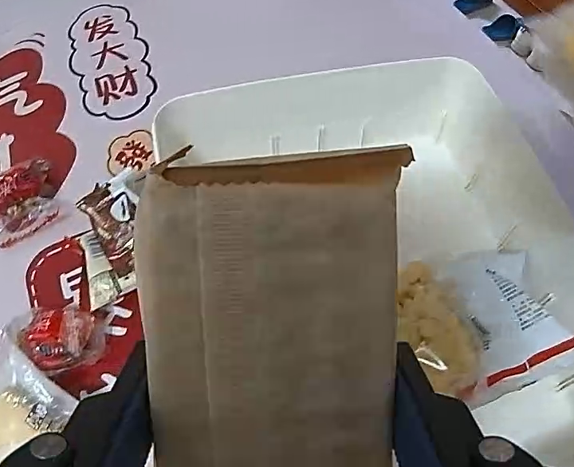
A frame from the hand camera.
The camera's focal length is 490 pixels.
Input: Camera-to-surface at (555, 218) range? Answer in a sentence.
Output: The camera sees the surface at (555, 218) at a depth of 11.4 inches.
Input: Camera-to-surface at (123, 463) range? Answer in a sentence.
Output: The camera sees the surface at (123, 463) at a depth of 3.1 inches.
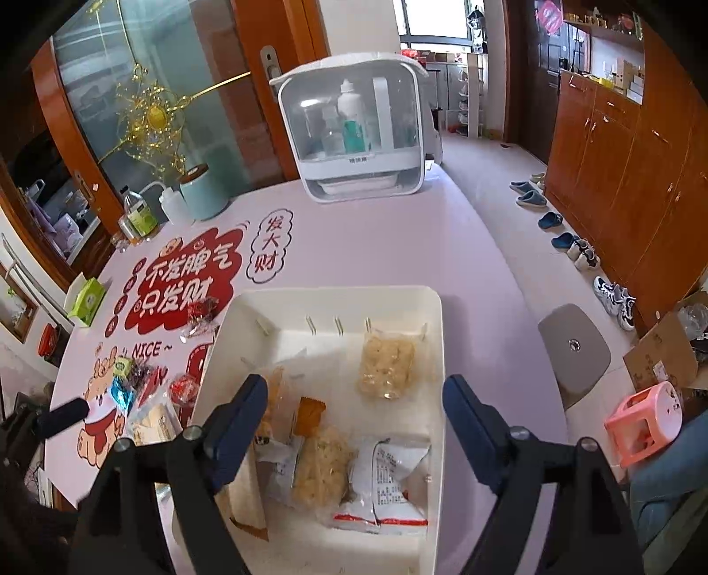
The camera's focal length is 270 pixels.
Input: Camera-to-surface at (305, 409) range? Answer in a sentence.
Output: The camera sees the surface at (305, 409) at a depth of 10.9 inches.
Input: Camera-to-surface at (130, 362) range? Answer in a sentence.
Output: The camera sees the surface at (130, 362) at a depth of 14.6 inches.
